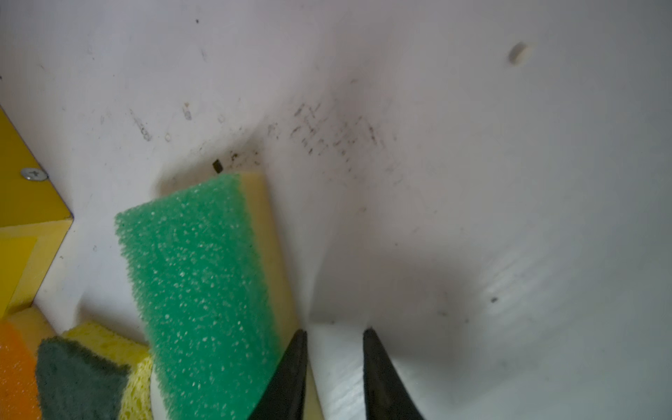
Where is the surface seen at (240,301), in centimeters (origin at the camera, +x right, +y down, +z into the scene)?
(-3.7, 3.5, 9.4)

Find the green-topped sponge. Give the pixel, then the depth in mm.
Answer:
[203,284], 95 mm

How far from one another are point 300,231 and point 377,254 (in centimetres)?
3.4

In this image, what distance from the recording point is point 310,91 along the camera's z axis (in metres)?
0.095

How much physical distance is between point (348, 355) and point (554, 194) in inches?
3.69

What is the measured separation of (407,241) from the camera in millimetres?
89

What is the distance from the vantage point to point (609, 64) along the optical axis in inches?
2.62

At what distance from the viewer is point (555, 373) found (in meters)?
0.079

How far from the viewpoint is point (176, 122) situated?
0.383 feet

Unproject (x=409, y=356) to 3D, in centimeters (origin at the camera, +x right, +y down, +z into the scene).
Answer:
(3.0, 5.5, 9.4)

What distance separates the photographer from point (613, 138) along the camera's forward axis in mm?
68

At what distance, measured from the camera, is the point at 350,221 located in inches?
3.76

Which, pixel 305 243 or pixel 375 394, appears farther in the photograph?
pixel 305 243

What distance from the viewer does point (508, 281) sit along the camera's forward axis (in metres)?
0.080

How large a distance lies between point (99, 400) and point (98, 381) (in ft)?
0.033

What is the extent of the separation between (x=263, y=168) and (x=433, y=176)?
0.231 feet

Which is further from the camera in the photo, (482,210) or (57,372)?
(57,372)

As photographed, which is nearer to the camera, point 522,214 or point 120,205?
point 522,214
